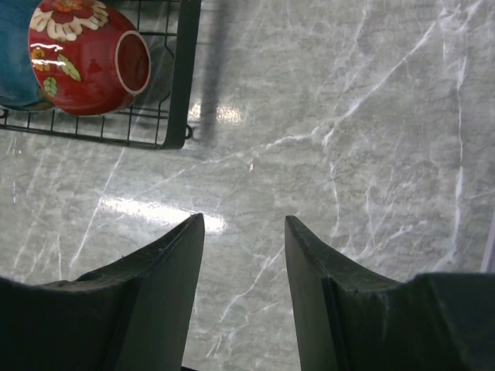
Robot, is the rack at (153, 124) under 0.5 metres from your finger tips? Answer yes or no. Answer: yes
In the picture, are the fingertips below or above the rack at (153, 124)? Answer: below
